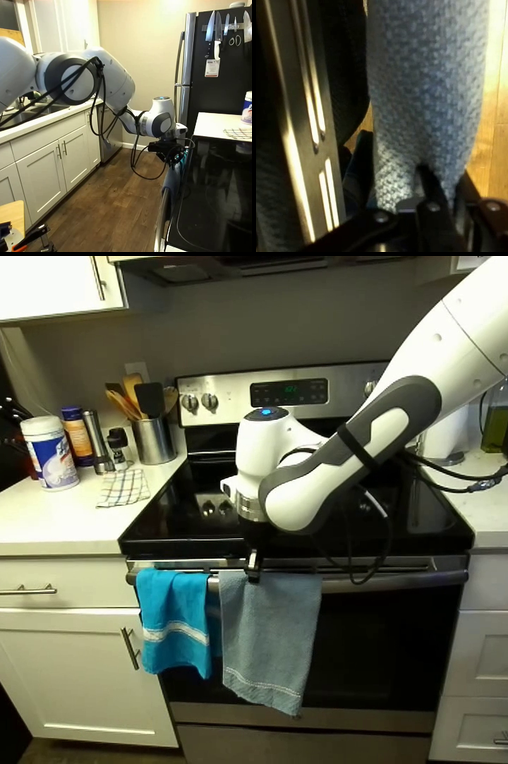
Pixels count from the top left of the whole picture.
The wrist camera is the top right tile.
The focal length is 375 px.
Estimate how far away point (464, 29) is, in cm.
13.8
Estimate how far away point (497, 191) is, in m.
1.175
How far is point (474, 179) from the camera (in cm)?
116.4
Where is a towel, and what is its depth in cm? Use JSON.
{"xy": [428, 66], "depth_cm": 14.1}
